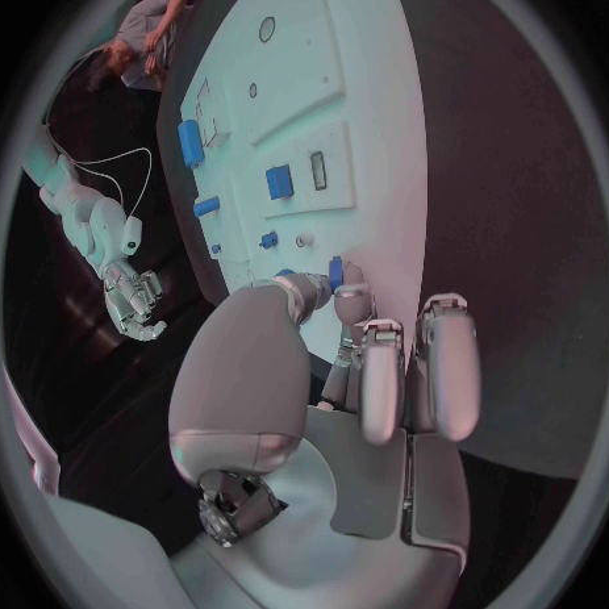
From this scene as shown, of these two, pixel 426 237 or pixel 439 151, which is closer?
pixel 439 151

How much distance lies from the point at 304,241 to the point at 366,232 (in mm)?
60

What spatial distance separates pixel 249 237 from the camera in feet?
0.81

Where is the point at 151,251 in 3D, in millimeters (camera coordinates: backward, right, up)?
(-685, -754, 207)

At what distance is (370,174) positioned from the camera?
107 millimetres

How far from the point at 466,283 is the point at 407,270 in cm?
4.6

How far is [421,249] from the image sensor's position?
10.8cm

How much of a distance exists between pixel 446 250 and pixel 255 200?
0.19m

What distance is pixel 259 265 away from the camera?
0.860 feet

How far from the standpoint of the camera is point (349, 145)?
10.4 centimetres

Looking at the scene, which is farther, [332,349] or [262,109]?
[332,349]

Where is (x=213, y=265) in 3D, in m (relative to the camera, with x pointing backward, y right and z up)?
(-0.408, -0.224, 0.078)

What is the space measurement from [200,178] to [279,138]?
0.22 m

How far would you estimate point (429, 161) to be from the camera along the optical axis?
0.256 ft

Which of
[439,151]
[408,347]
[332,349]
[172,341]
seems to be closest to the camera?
[439,151]

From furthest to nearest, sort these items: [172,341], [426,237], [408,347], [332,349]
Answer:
1. [172,341]
2. [332,349]
3. [408,347]
4. [426,237]

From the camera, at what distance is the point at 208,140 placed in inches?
6.87

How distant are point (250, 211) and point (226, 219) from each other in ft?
0.19

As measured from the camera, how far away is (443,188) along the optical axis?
0.08m

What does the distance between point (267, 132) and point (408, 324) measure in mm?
189

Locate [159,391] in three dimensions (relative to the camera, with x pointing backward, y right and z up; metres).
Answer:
(-0.749, -0.792, -0.375)

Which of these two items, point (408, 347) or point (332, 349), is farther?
point (332, 349)

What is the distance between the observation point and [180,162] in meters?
0.31
